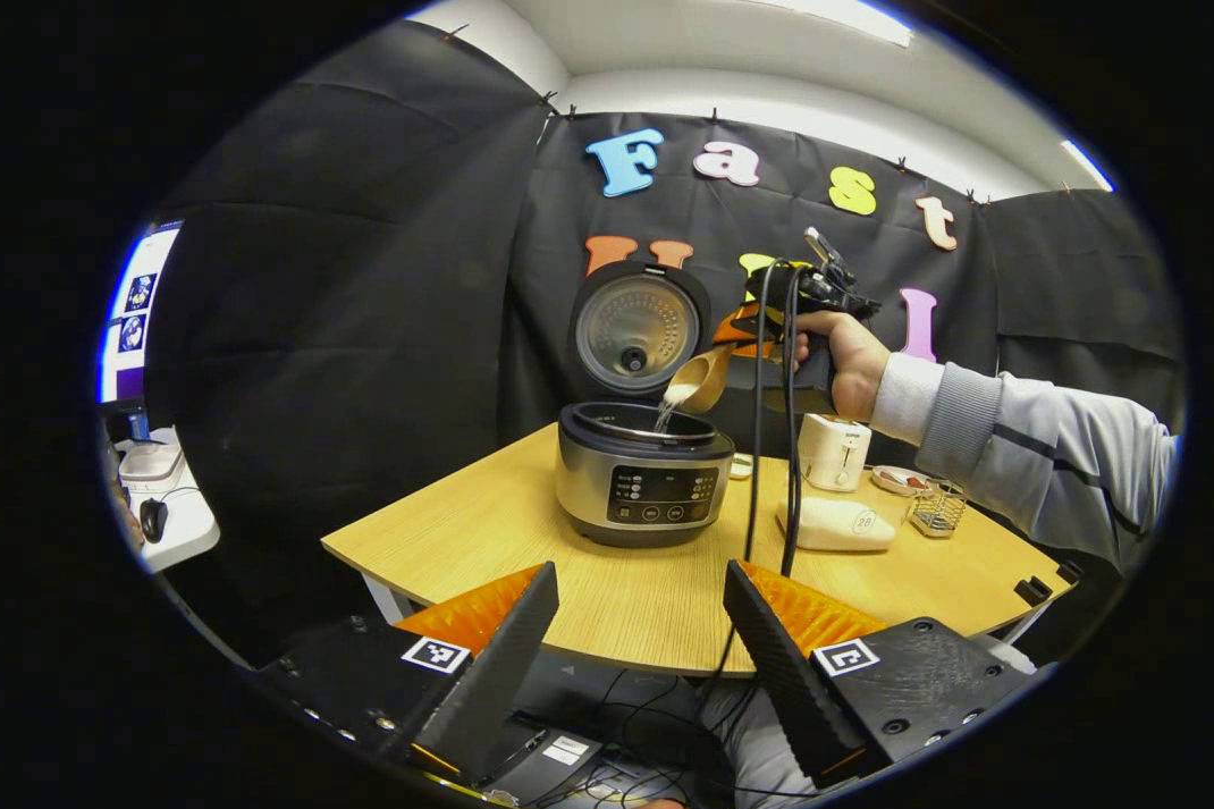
(1) Is the width of the rice cooker at [640, 478] small enough for fingers that open to 110 millimetres? Return JSON.
Solution: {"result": false}
(2) Reply with right or left: which side of the boxy white toaster at [832, 438] is the rice cooker at [640, 478] on in the image? Return JSON.
Solution: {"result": "left"}
(3) Does sliding the rice cooker at [640, 478] across to the boxy white toaster at [832, 438] bring it closer to the camera or take it farther from the camera? Return JSON.
Solution: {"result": "farther"}
